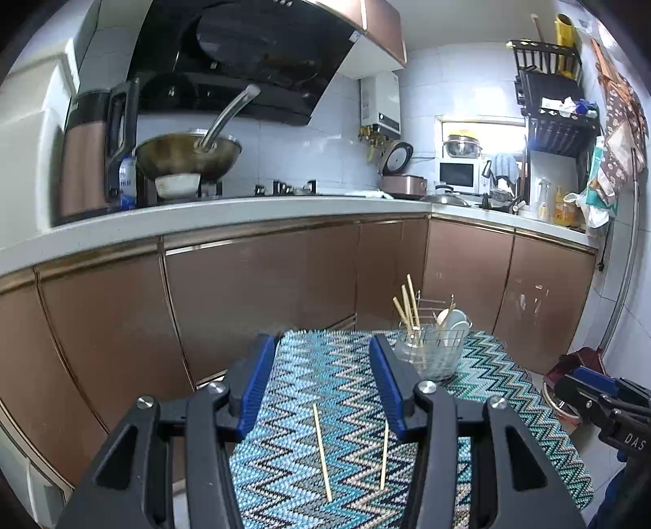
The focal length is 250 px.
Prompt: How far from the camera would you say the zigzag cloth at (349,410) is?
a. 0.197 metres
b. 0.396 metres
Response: b.

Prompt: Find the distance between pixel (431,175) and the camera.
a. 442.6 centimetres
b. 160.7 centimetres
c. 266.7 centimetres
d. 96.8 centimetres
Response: b.

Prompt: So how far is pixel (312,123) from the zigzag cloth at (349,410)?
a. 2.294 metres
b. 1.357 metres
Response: b.

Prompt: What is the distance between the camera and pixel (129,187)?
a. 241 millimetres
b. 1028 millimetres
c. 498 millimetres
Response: c.

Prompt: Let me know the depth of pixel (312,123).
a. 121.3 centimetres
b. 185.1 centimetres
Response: a.

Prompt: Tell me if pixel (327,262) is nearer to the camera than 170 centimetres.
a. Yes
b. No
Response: a.

